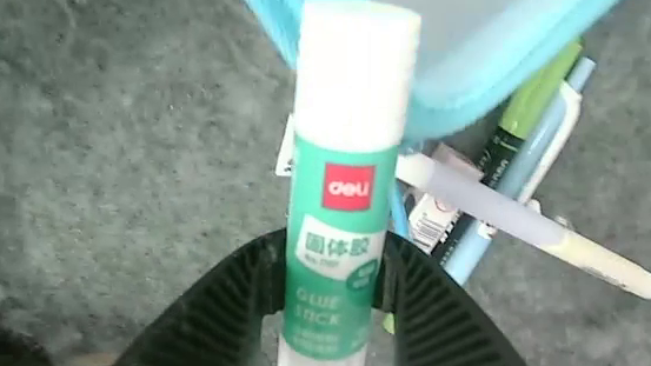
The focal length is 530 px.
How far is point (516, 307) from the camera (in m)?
0.24
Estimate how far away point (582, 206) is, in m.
0.22
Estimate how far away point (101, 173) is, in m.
0.21
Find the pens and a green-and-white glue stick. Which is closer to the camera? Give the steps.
Pens: pixel (527, 153), depth ~ 20.0 cm
Green-and-white glue stick: pixel (341, 115), depth ~ 9.8 cm
Depths: 9.8 < 20.0
Answer: green-and-white glue stick
